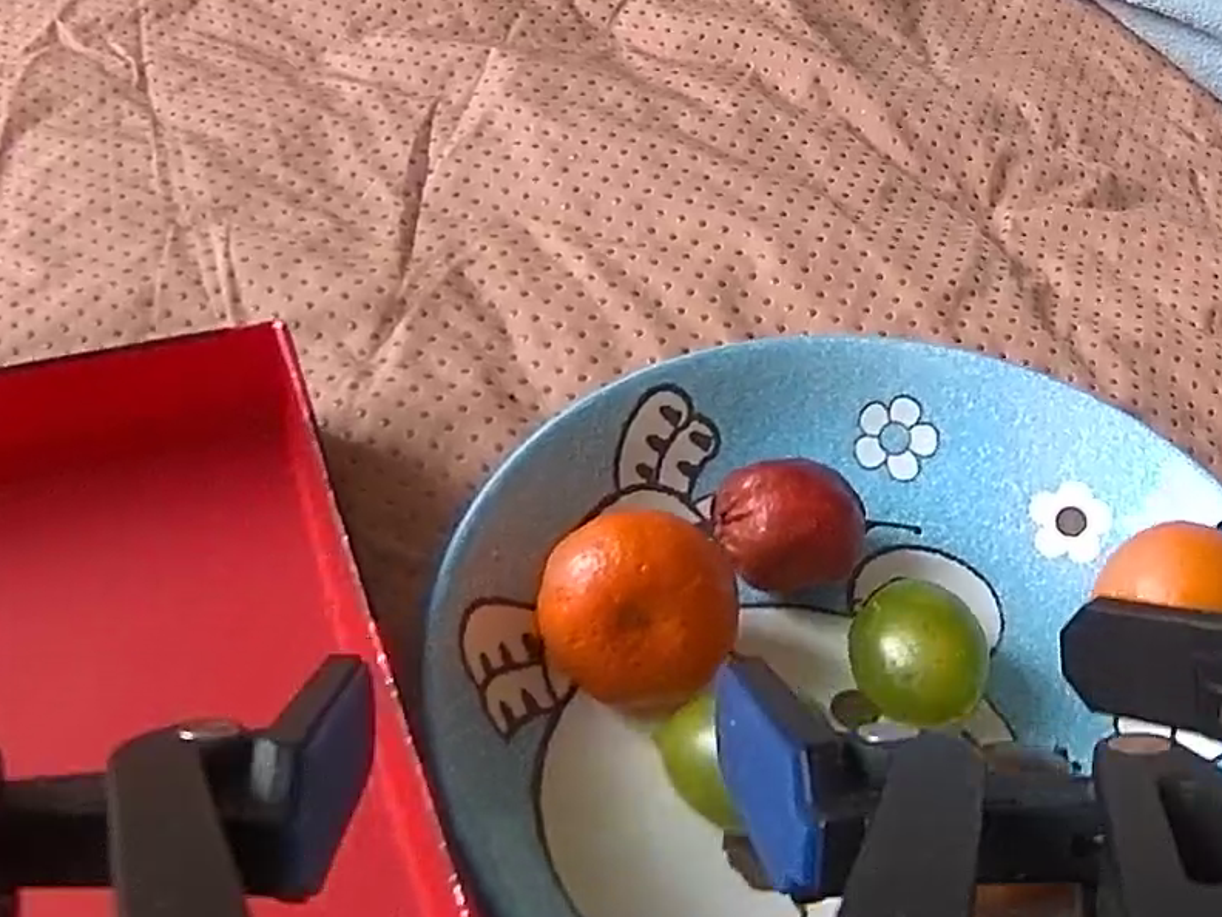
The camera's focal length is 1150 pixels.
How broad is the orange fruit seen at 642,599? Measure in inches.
1.6 in wide.
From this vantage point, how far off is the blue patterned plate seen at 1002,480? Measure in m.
Estimated at 0.283 m.
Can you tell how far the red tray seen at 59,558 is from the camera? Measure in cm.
It's 24.8 cm away.
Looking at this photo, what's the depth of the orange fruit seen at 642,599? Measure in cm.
22.2 cm from the camera.
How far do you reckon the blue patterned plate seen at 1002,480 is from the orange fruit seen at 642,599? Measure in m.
They're about 0.119 m apart.
